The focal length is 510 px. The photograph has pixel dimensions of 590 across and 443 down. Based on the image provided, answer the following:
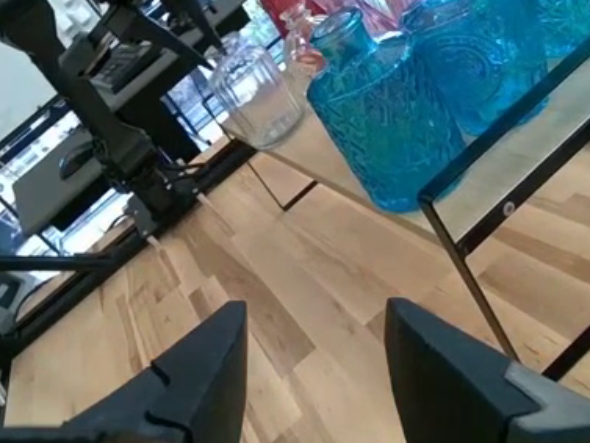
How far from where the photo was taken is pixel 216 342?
0.266 feet

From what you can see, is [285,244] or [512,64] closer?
[512,64]

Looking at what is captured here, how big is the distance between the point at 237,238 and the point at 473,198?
1.484 feet

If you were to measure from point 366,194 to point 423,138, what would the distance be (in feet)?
0.230

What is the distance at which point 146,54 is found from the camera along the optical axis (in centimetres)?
119.6

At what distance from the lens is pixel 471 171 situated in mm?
292

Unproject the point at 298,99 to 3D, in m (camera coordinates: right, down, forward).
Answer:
(0.002, -0.109, 0.458)

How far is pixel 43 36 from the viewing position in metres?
0.626

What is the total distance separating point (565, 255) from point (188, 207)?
1.950 ft

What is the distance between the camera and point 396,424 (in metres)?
0.369

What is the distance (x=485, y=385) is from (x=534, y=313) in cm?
34.3

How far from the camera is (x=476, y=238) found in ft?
0.864

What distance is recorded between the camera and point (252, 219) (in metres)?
0.703

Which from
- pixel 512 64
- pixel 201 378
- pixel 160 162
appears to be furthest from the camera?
pixel 160 162

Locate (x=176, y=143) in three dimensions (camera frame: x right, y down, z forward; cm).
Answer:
(-28.8, -18.8, 121.8)

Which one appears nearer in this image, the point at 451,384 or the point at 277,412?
the point at 451,384

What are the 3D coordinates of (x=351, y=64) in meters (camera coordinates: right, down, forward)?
(0.028, -0.080, 0.262)

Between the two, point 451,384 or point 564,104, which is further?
point 564,104

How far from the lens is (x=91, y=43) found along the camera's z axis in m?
0.429

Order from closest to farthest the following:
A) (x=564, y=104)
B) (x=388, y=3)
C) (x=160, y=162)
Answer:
(x=564, y=104), (x=388, y=3), (x=160, y=162)

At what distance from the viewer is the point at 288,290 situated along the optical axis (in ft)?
1.809

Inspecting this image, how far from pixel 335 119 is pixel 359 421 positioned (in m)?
0.239

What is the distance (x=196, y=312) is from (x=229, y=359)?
0.557m
